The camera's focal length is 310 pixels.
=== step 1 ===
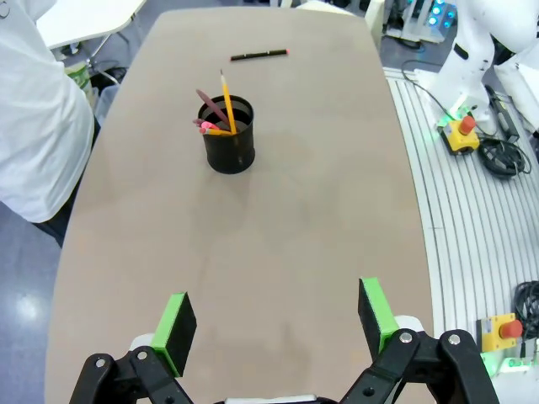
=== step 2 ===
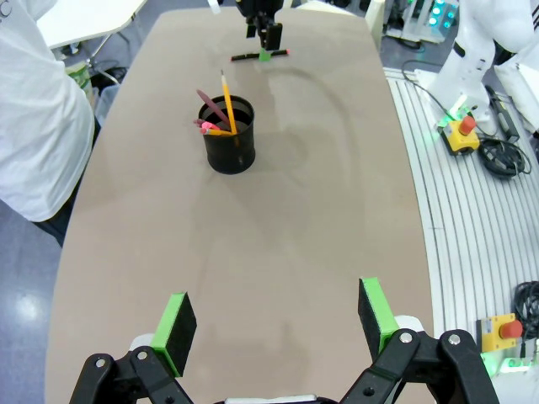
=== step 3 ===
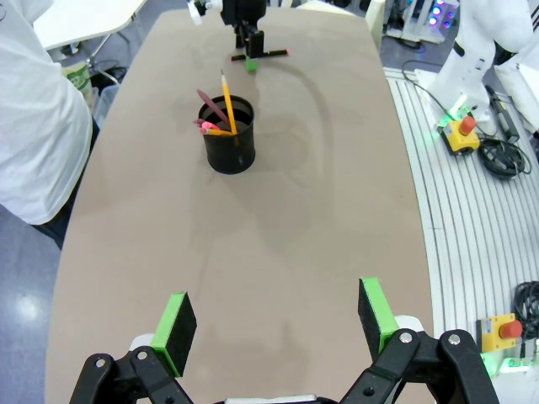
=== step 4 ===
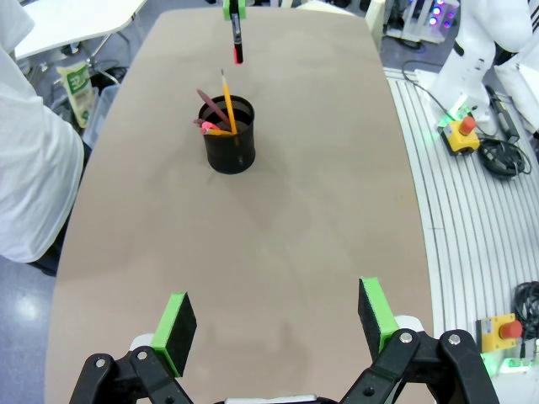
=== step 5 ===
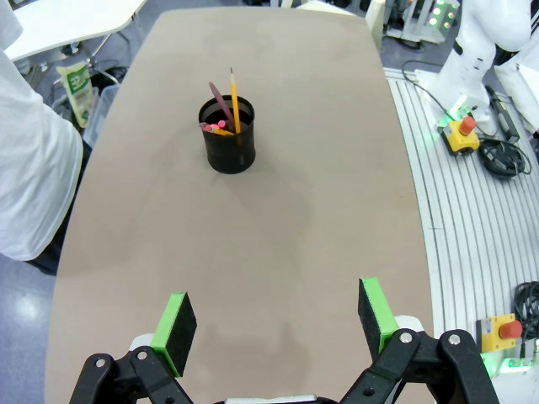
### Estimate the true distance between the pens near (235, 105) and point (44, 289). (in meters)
1.561 metres.

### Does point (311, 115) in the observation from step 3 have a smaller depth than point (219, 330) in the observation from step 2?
No.

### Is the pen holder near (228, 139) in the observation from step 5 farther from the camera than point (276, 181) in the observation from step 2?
No.

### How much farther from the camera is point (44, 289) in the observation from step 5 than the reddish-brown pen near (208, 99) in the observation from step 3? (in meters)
0.850 metres.

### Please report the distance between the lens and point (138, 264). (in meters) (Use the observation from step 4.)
0.430 metres.

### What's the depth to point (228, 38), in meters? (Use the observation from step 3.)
0.669 metres.

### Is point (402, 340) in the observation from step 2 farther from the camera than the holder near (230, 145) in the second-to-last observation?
No.

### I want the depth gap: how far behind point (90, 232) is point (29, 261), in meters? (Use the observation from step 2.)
0.888 metres.

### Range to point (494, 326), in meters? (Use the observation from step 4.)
0.463 metres.

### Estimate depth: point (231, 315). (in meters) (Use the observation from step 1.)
0.403 metres.

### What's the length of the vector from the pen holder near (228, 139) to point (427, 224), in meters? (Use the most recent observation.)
0.470 metres.

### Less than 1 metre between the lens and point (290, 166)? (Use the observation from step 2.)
Yes.

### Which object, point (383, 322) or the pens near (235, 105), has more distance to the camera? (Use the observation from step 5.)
The pens near (235, 105).

